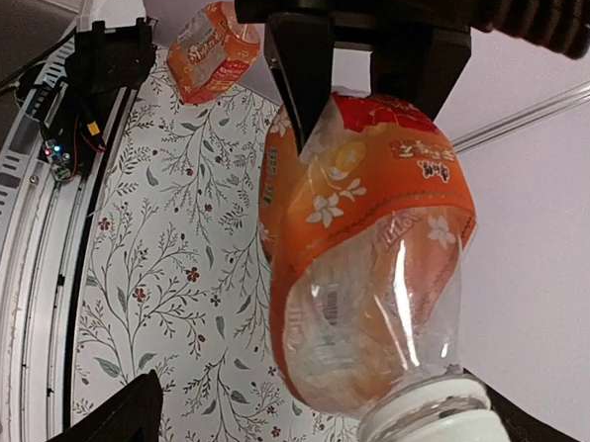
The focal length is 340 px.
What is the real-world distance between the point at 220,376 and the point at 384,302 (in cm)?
38.1

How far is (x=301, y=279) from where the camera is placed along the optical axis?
0.289 ft

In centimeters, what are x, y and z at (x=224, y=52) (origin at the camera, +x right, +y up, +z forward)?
(-9.2, 21.9, 39.6)

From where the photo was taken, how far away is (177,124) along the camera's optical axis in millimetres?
461

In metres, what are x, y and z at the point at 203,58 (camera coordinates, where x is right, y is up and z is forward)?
(-0.128, 0.227, 0.423)

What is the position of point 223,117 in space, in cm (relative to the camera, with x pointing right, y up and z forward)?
(-11.7, 16.9, 52.2)

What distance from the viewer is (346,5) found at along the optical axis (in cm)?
9.4

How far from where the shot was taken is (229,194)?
0.489 metres

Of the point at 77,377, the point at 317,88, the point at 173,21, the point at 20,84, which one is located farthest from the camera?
the point at 173,21

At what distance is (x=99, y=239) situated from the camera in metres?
0.344

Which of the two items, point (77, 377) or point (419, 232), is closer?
point (419, 232)

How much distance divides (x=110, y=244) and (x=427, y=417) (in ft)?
1.246

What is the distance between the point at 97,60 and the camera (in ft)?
0.844

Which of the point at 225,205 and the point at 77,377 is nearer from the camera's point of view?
the point at 77,377

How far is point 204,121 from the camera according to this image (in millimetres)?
495

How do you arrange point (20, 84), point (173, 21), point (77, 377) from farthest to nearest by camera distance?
1. point (173, 21)
2. point (20, 84)
3. point (77, 377)

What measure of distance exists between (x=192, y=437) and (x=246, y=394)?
98 millimetres

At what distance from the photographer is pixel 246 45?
394mm

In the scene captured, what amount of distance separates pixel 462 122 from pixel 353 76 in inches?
12.26

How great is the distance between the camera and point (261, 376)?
435 millimetres

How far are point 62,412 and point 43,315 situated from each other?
106 millimetres

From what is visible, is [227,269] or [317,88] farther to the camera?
[227,269]

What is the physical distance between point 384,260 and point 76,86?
355 millimetres
